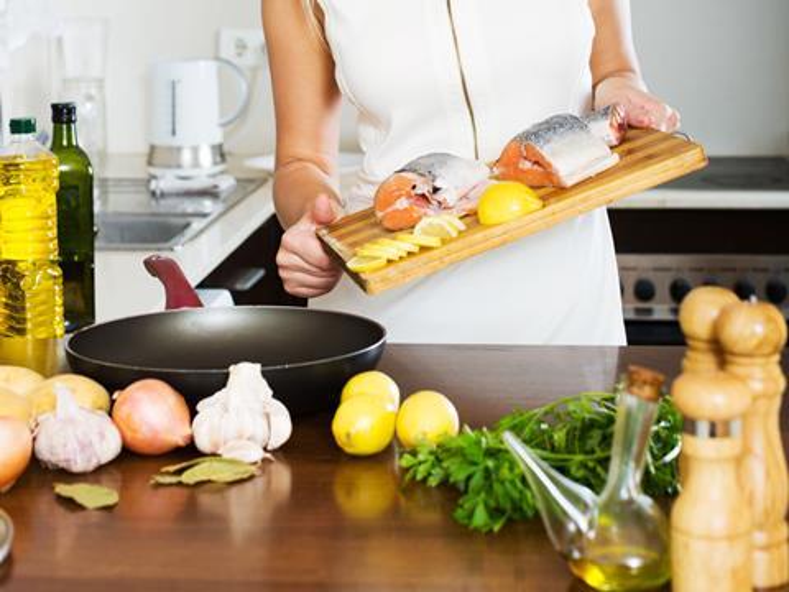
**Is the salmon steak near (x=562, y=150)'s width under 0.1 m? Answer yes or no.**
yes

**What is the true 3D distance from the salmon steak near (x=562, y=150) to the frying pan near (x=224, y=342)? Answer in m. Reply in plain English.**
It comes to 0.39 m.

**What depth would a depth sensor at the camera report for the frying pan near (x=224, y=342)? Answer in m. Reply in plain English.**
Estimated at 2.00 m.

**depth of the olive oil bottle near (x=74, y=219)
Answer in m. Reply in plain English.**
Around 2.37 m.

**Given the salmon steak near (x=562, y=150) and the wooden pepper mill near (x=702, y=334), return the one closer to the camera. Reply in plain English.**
The wooden pepper mill, it seems.

